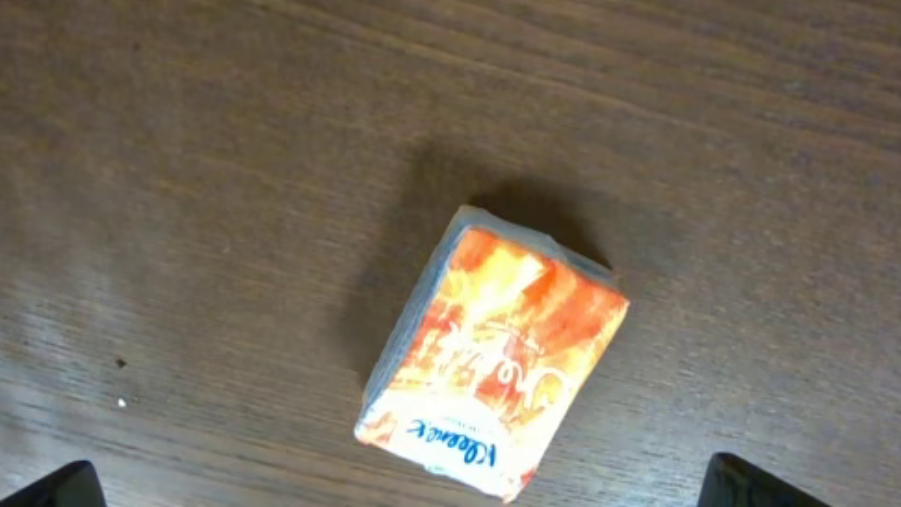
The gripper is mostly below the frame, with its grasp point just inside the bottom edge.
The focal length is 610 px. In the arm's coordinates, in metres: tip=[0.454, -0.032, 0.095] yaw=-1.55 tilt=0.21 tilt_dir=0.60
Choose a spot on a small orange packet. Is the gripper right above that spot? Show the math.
Small orange packet: at (513, 312)
Going straight down, the gripper lands at: (436, 325)
Gap right in the image ≈ 0.021 m
Gap up in the image ≈ 0.005 m
Image right, in the arm's axes = (cos(yaw), sin(yaw)) = (cos(-1.55), sin(-1.55)) = (0.021, -1.000)
Image up, in the arm's axes = (-sin(yaw), cos(yaw)) = (1.000, 0.021)
Move = gap right × image right + gap up × image up = 0.021 × (0.021, -1.000) + 0.005 × (1.000, 0.021) = (0.005, -0.021) m
Goal = tip + move = (0.454, -0.032) + (0.005, -0.021) = (0.459, -0.053) m
Distance to move = √(0.005² + (-0.021)²) = 0.022 m
Lined up (within 0.02 m)? 0.022 ≥ 0.02, so no
